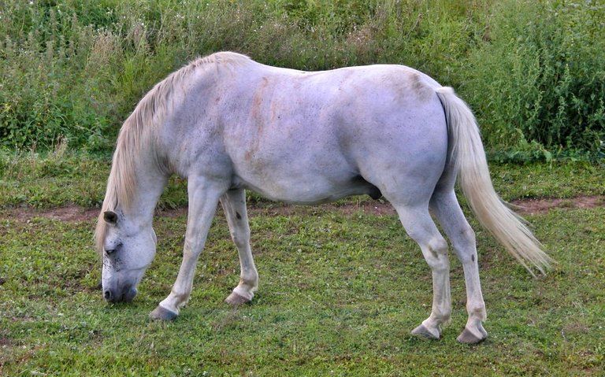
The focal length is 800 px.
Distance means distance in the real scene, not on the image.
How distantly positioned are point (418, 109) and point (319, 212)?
2.98 meters

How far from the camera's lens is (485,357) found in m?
4.97

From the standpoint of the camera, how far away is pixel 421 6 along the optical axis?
36.4 ft

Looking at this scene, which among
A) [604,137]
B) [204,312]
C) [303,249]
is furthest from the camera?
[604,137]

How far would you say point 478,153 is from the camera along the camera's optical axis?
4.93 metres

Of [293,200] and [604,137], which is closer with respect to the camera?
[293,200]

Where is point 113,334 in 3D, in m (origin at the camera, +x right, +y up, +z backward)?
(-1.26, -0.97, -5.29)

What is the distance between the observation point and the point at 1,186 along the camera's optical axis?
25.9ft

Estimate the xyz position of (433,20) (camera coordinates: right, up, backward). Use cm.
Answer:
(180, 230, -1091)

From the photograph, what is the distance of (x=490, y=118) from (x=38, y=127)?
5.08 metres

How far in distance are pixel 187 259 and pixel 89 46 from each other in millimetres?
5306

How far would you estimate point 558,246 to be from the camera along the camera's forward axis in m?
6.78

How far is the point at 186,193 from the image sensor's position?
793 centimetres

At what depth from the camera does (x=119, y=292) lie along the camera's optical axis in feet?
19.0

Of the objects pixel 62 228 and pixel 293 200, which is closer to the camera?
pixel 293 200

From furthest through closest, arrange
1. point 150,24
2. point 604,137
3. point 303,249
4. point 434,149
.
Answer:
point 150,24 > point 604,137 > point 303,249 > point 434,149

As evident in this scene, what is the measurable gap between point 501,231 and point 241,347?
1.84 m

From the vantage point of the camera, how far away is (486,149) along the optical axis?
877cm

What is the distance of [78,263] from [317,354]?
8.21 ft

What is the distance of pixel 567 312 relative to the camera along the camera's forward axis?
5.61m

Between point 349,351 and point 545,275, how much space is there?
1.85m

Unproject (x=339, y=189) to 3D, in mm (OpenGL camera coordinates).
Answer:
(243, -5, -5273)

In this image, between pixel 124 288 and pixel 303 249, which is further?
pixel 303 249
